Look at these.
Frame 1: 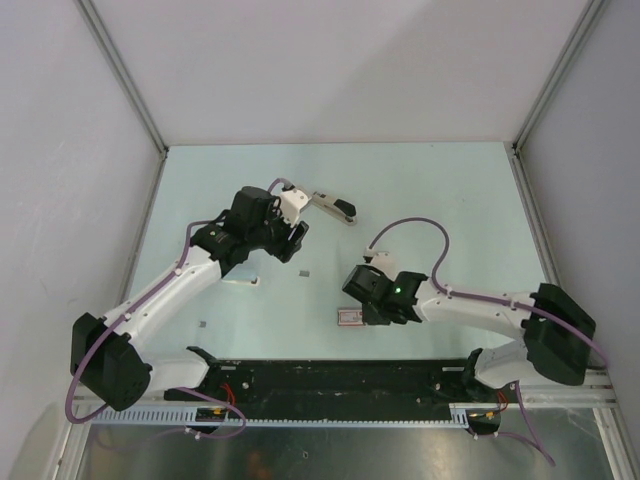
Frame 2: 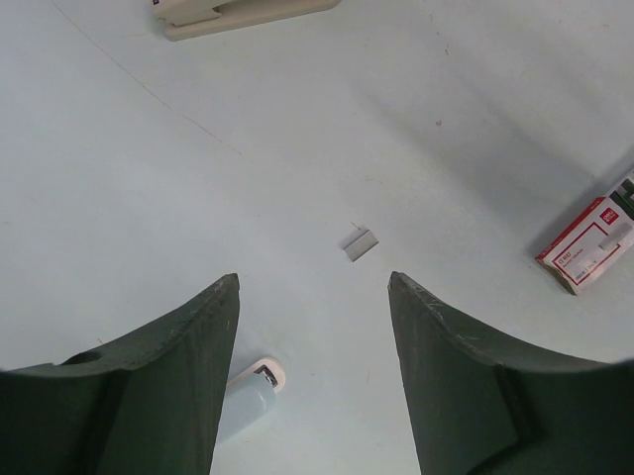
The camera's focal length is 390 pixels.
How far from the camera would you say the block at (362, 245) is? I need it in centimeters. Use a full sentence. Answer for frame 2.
The distance between the lens and the block at (362, 245) is 31.2 centimetres.
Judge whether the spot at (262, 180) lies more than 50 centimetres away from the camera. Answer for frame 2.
No
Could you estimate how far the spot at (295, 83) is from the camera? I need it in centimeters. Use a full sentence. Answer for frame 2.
The picture puts the spot at (295, 83) at a depth of 31.8 centimetres.
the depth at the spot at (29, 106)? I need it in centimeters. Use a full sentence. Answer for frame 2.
The camera depth at the spot at (29, 106) is 34.2 centimetres.
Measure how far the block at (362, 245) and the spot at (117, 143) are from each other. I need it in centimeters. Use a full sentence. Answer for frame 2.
In the real scene, the block at (362, 245) and the spot at (117, 143) are separated by 22.9 centimetres, point to point.
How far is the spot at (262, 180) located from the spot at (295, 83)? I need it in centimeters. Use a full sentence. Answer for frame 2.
Measured in 3D, the distance from the spot at (262, 180) to the spot at (295, 83) is 8.5 centimetres.
